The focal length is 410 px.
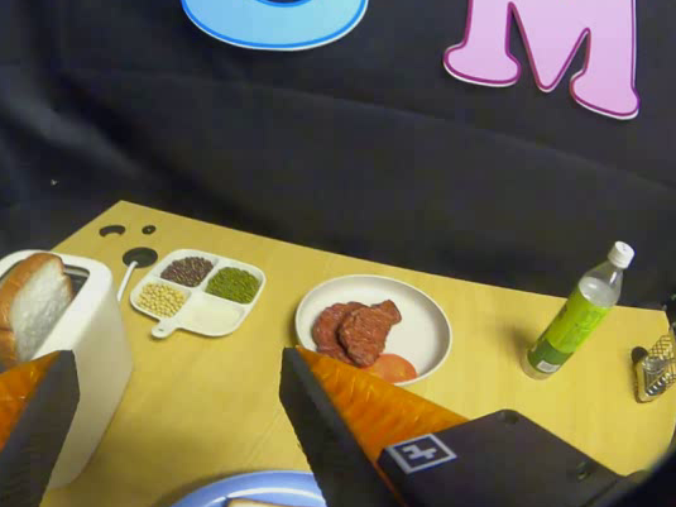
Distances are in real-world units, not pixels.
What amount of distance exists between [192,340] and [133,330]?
0.244ft

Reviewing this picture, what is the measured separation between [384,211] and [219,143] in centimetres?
29.6

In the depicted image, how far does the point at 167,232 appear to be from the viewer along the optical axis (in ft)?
2.066

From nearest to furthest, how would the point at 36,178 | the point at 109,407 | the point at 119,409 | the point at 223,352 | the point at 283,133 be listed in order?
the point at 109,407, the point at 119,409, the point at 223,352, the point at 283,133, the point at 36,178

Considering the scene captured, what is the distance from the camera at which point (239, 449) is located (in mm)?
354

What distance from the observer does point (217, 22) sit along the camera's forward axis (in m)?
0.499

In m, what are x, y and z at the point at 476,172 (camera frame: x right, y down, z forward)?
(0.222, -0.128, 0.608)

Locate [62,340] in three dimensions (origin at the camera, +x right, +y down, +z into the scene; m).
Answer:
(-0.178, 0.076, 0.231)

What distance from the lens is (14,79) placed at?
539 millimetres

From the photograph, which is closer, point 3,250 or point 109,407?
point 109,407

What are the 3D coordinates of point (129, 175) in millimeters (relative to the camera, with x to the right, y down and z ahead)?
(-384, -166, 687)

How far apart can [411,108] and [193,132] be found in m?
0.351

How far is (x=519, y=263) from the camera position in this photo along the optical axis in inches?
27.21

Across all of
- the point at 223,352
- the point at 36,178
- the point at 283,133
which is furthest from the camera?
the point at 36,178

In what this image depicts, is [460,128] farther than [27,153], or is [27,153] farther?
[27,153]

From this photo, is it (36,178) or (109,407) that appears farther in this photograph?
(36,178)

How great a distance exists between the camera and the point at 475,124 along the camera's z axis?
56.4cm

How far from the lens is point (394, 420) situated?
0.360ft

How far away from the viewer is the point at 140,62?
1.790 ft

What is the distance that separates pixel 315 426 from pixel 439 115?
0.548 meters

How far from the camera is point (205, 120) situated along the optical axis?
603 millimetres

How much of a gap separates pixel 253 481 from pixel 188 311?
251mm

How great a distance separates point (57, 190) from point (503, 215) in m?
0.872
